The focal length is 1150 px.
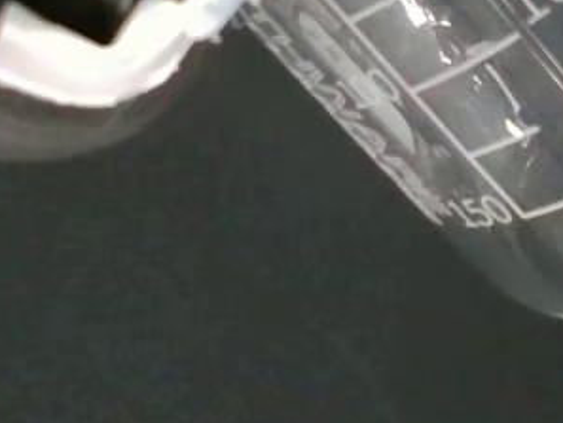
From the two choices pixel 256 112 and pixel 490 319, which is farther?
pixel 490 319

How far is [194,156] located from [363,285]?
6.0cm

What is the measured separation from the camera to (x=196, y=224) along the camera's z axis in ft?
0.92

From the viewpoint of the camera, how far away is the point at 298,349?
0.30m

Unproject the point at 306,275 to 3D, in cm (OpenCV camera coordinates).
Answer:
(0.6, 1.7, 29.7)

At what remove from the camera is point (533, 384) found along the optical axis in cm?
33.9

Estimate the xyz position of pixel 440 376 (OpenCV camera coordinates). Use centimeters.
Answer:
(4.4, 4.6, 32.1)

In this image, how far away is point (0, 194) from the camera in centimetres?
25.5

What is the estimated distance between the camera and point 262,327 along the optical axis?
0.956 ft

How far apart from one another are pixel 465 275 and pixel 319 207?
5.3cm

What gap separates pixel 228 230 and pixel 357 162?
0.137ft

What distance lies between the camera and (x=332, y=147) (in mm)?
299

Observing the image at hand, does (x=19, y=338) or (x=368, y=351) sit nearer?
(x=19, y=338)

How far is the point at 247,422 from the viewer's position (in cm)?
29.0

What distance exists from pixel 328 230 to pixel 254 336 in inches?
1.34

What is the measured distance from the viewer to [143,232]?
27.3 cm

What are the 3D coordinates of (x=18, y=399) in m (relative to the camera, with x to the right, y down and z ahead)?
(-0.059, 0.042, 0.260)

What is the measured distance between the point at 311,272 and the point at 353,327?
0.02m

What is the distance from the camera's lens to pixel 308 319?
0.978 feet
